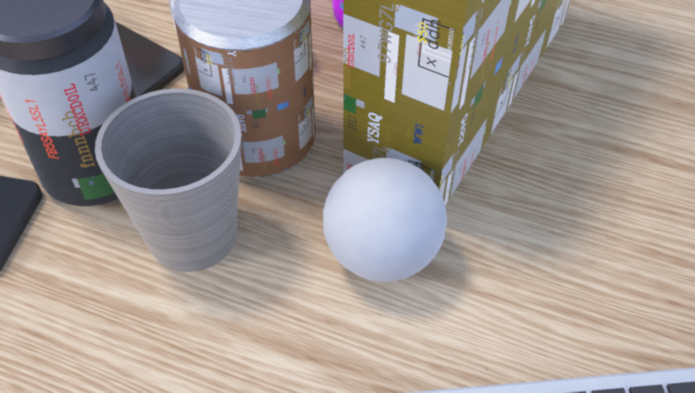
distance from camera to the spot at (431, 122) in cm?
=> 40.9 cm, roughly.
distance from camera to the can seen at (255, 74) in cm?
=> 41.9 cm, roughly.
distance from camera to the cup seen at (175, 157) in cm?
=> 44.8 cm, roughly.
